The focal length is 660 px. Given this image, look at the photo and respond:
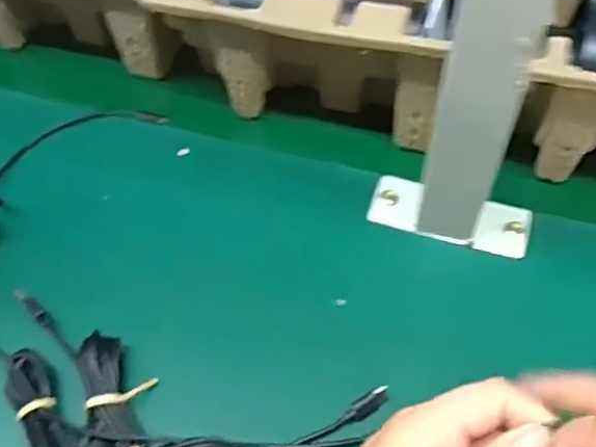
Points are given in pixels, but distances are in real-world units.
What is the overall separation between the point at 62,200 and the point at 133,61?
13.6 centimetres

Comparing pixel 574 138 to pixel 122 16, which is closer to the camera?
pixel 574 138

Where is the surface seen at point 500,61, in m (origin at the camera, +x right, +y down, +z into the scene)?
(0.095, -0.076, 0.309)

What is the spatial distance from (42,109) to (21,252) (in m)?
0.147

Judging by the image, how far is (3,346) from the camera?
1.281 feet

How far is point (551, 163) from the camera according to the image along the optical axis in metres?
0.455

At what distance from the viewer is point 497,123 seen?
33.8 cm

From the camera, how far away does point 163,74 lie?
528 mm

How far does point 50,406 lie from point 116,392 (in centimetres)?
3.8

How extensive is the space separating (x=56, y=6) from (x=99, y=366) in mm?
317

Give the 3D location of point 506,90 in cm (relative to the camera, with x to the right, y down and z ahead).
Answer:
(10.1, -6.5, 32.2)

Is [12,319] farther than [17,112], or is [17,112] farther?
[17,112]

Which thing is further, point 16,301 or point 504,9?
point 16,301

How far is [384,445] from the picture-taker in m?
0.254

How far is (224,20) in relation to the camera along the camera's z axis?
41.7cm

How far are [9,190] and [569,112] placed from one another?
1.233 feet

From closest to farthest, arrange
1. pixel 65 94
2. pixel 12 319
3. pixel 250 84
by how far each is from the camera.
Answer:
pixel 12 319 < pixel 250 84 < pixel 65 94

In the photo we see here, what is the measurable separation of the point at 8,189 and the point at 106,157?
7.1 cm

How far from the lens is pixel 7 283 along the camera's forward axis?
0.416 m

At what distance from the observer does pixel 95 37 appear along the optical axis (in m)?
0.557

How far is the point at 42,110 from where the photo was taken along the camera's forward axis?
522 millimetres

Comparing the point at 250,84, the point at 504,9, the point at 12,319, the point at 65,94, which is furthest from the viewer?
the point at 65,94

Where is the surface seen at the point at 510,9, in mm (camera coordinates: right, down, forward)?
(92, -93, 287)
